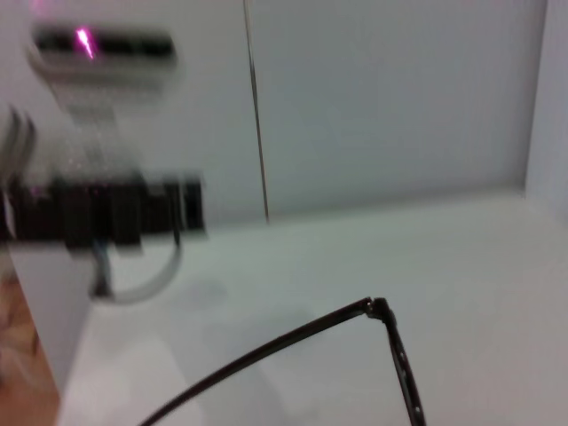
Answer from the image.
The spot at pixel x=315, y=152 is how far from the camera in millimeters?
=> About 695 millimetres
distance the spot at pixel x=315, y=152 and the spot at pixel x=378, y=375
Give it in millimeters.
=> About 329 millimetres
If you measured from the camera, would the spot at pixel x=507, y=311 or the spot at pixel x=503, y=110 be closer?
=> The spot at pixel x=507, y=311
